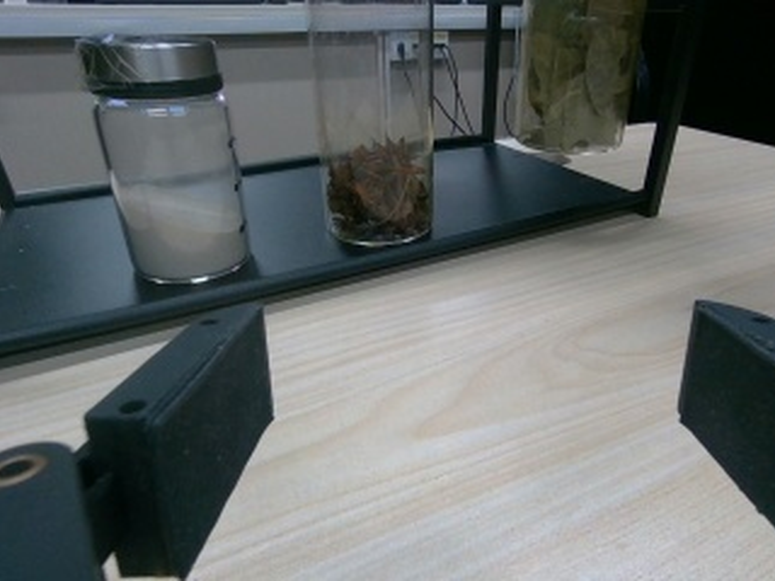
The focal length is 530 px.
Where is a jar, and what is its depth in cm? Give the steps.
Location: (153, 78)
Opposite edges: (142, 37), (203, 278)
Apparent span = √((203 − 142)² + (278 − 37)²) = 249 px
Actual span ≈ 10.7 cm
Distance from the camera = focal length × actual span ÷ apparent span = 530 × 10.7 ÷ 249 = 22.8 cm
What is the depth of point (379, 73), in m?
0.254
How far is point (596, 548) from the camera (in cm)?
14.4
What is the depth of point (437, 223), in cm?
32.7
